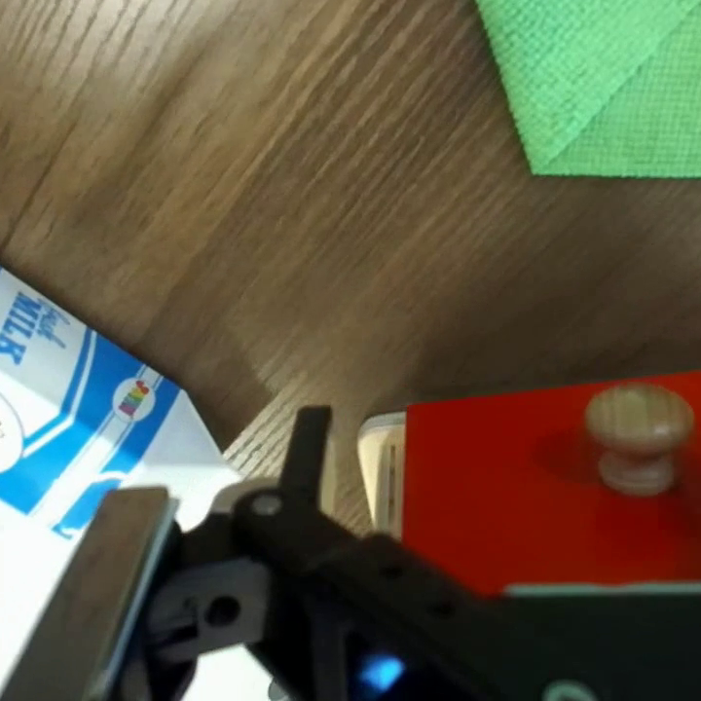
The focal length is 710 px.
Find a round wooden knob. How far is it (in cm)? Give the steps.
Location: (639, 428)
Edges: (639, 384), (639, 496)
Size in the image = 496 - 384 = 112 px
Real size ~ 2.5 cm
Distance = focal length * real size / size in the image = 710 * 2.5 / 112 = 15.8 cm
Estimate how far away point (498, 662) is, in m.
0.073
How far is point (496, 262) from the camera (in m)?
0.207
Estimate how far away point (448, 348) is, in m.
0.221
